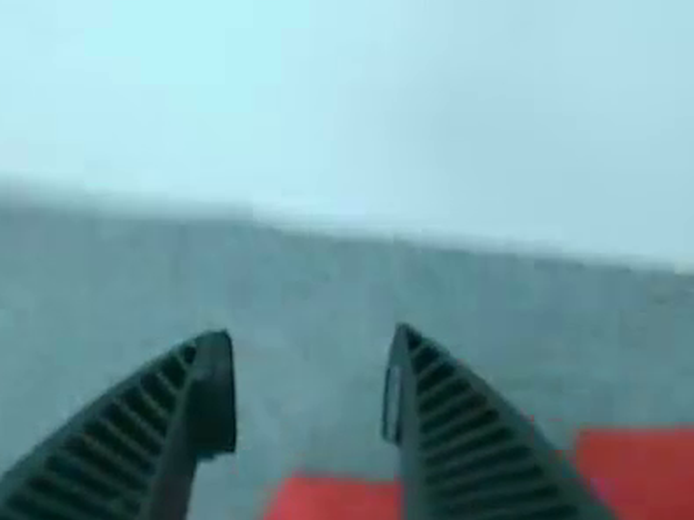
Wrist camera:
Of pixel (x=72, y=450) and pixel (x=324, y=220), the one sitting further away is pixel (x=324, y=220).
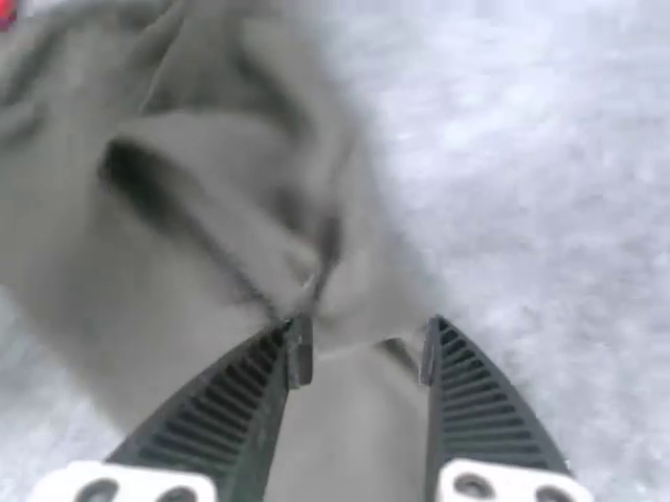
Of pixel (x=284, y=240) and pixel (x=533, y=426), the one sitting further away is pixel (x=284, y=240).
